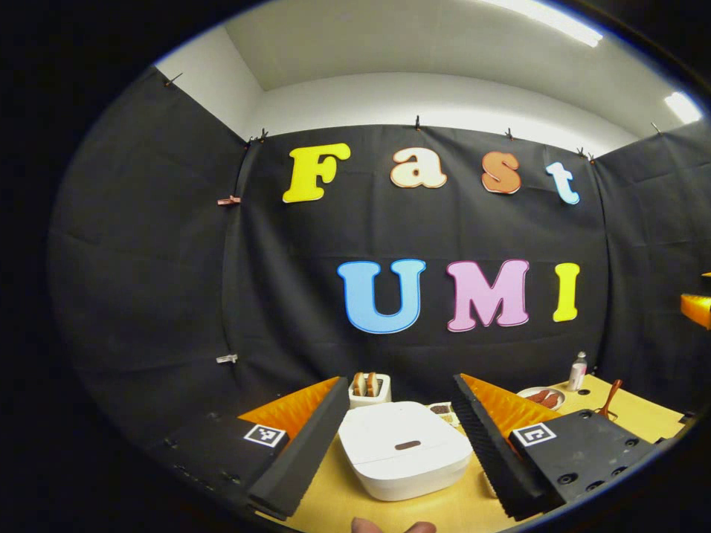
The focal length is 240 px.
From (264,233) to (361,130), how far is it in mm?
700

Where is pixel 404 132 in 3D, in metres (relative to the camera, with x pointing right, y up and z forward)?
(0.201, 0.727, 0.949)

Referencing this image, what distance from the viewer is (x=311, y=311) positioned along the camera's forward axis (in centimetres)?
90.8

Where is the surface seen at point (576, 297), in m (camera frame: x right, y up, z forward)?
(0.991, -0.162, 0.720)

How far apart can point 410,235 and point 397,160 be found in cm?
39.1

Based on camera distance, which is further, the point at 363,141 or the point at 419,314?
the point at 363,141

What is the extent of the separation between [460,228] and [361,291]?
1.569ft

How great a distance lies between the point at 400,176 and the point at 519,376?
111.1 cm

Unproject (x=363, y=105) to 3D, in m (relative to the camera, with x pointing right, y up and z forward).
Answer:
(-0.007, 0.986, 1.006)

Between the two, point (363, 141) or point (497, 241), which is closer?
point (497, 241)

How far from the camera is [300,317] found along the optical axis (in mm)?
903

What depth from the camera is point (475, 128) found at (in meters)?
0.93

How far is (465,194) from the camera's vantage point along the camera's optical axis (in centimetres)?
86.3

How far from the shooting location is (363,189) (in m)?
0.94

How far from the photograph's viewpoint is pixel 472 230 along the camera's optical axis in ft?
2.77

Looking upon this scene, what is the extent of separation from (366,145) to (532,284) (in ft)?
3.31

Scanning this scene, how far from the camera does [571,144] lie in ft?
2.81

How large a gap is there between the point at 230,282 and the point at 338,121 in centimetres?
100.4

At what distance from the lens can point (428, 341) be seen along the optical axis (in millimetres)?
828

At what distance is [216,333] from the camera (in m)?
0.81

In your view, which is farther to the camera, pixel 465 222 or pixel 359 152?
pixel 359 152
